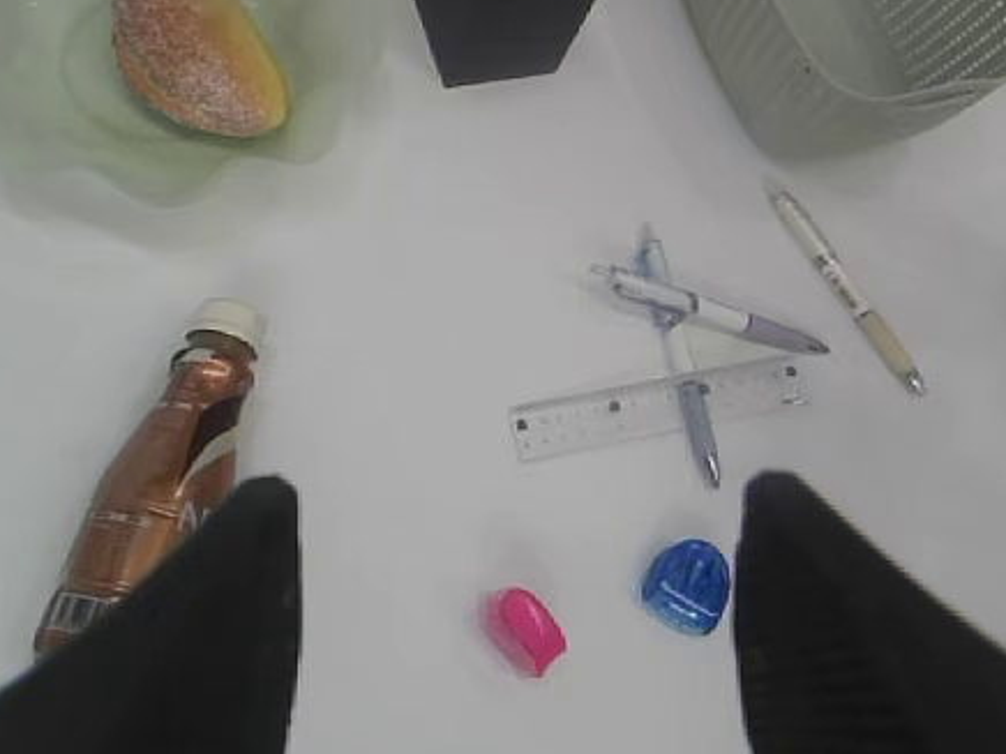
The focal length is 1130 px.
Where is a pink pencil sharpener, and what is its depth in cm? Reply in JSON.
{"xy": [522, 623], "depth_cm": 49.6}
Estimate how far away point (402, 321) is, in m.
0.578
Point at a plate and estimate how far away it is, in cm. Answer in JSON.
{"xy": [8, 19], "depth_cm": 57.1}
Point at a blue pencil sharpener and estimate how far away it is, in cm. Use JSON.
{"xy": [686, 589], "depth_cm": 54.1}
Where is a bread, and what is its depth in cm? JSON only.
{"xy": [192, 54], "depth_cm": 54.0}
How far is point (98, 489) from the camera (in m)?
0.470
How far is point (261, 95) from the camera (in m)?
0.557
